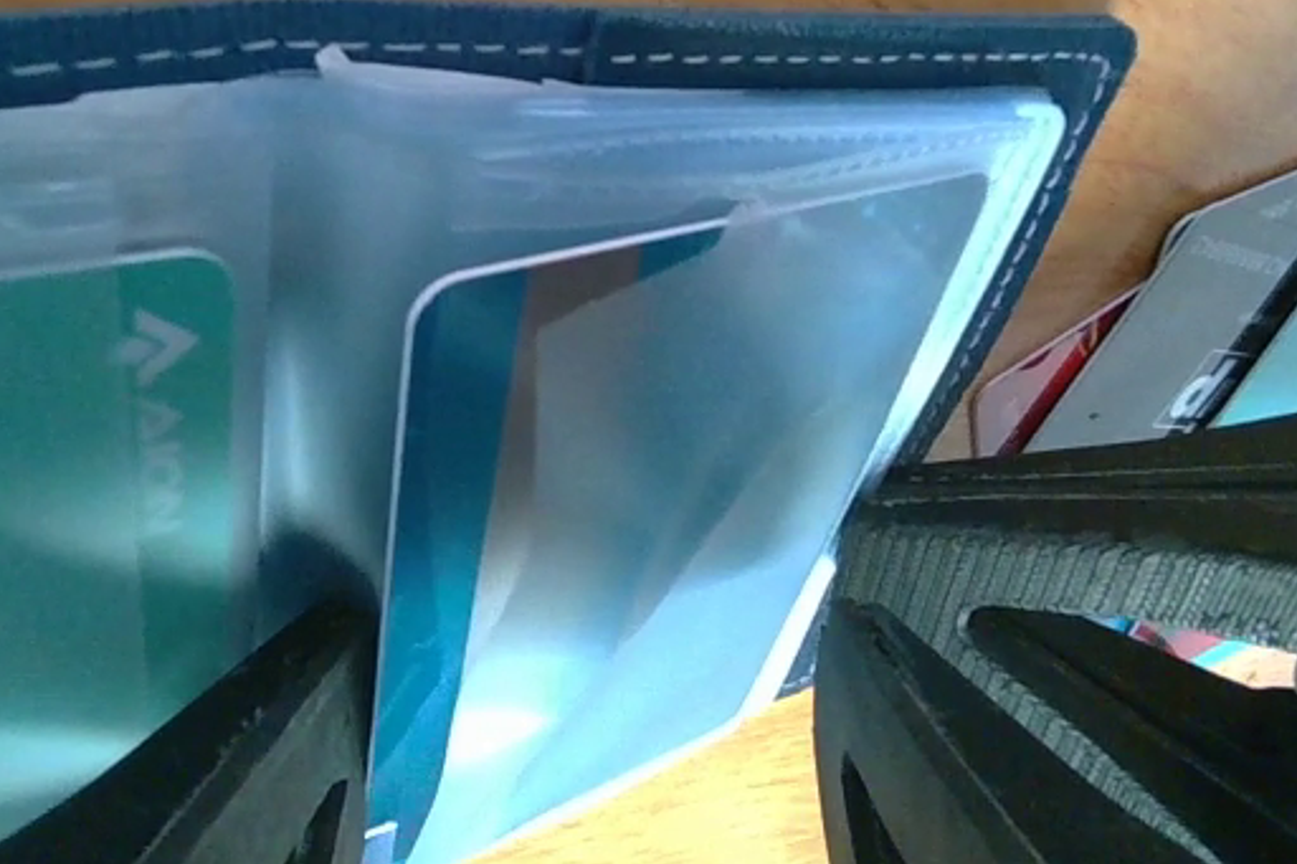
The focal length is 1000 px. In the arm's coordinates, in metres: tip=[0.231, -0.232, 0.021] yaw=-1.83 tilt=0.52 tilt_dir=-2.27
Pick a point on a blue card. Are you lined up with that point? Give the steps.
Blue card: pixel (442, 568)
Where the gripper would land: (583, 633)
Gap right in the image ≈ -0.013 m
Gap up in the image ≈ 0.018 m
Image right, in the arm's axes = (cos(yaw), sin(yaw)) = (cos(-1.83), sin(-1.83)) = (-0.256, -0.967)
Image up, in the arm's axes = (-sin(yaw), cos(yaw)) = (0.967, -0.256)
Move = gap right * image right + gap up * image up = -0.013 * (-0.256, -0.967) + 0.018 * (0.967, -0.256) = (0.021, 0.008) m
New position = tip + move = (0.231, -0.232) + (0.021, 0.008) = (0.252, -0.224) m
Length of the move = sqrt(0.021^2 + 0.008^2) = 0.022 m
Lined up (within 0.02 m)? 0.022 >= 0.02, so no
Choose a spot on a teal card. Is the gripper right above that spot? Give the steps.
Teal card: pixel (18, 467)
Where the gripper would land: (583, 633)
Gap right in the image ≈ -0.039 m
Gap up in the image ≈ 0.035 m
Image right, in the arm's axes = (cos(yaw), sin(yaw)) = (cos(-1.83), sin(-1.83)) = (-0.256, -0.967)
Image up, in the arm's axes = (-sin(yaw), cos(yaw)) = (0.967, -0.256)
Move = gap right * image right + gap up * image up = -0.039 * (-0.256, -0.967) + 0.035 * (0.967, -0.256) = (0.044, 0.029) m
New position = tip + move = (0.231, -0.232) + (0.044, 0.029) = (0.275, -0.203) m
Length of the move = sqrt(0.044^2 + 0.029^2) = 0.053 m
Lined up (within 0.02 m)? 0.053 >= 0.02, so no
